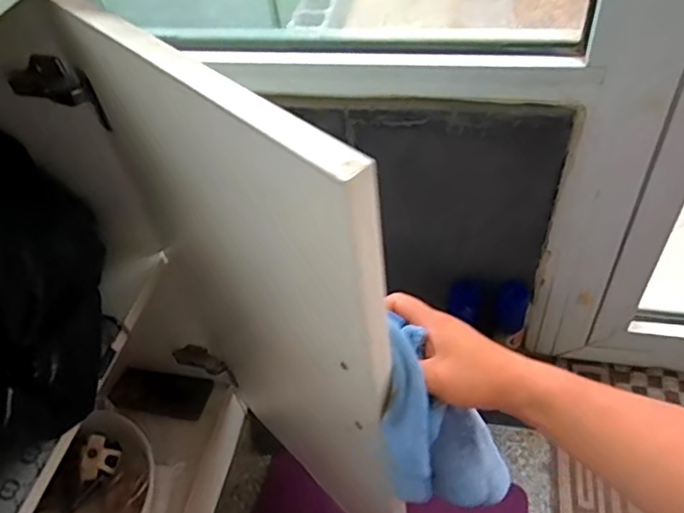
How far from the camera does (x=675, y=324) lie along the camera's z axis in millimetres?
928

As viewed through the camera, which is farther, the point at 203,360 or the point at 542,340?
the point at 542,340

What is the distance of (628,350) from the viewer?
3.189 feet

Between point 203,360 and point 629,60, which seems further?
point 203,360

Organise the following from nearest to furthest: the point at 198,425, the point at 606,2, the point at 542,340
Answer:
1. the point at 606,2
2. the point at 198,425
3. the point at 542,340

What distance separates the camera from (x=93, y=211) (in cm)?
66.7

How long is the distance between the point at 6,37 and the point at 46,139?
4.52 inches

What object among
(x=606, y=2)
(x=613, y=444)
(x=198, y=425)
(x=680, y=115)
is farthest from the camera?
(x=198, y=425)

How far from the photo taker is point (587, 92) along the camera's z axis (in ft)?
2.186

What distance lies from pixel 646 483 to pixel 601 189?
46.7 centimetres

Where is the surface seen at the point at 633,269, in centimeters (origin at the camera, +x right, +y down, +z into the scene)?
(44.3, 1.9, 87.1)

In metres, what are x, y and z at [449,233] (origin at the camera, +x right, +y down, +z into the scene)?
(0.165, -0.035, 0.884)

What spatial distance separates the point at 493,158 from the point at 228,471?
0.654 meters

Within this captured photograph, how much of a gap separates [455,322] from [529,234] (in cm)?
42.6

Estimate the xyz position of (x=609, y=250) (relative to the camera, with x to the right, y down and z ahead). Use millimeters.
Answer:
(394, -9, 844)

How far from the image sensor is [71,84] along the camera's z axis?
0.527m

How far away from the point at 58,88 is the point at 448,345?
16.34 inches

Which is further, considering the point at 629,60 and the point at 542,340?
the point at 542,340

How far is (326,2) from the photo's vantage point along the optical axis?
226.7cm

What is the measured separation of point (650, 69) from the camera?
0.628 m

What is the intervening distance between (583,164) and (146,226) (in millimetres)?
554

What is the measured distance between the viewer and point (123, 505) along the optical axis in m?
0.764

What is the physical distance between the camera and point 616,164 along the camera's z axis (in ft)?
2.404
